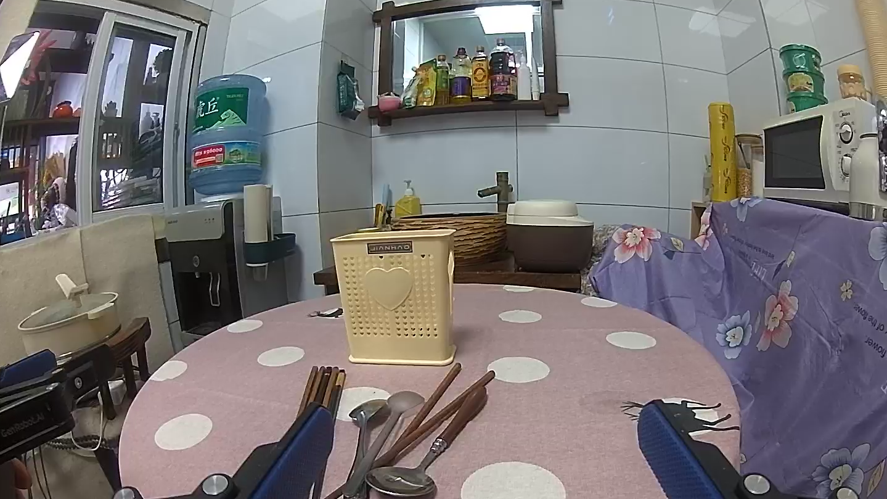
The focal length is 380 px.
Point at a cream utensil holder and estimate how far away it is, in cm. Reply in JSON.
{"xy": [396, 277], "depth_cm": 42.5}
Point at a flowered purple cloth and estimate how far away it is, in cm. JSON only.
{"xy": [759, 294], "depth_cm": 78.8}
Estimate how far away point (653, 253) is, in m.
0.91
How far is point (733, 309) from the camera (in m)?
0.91
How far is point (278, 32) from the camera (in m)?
0.98
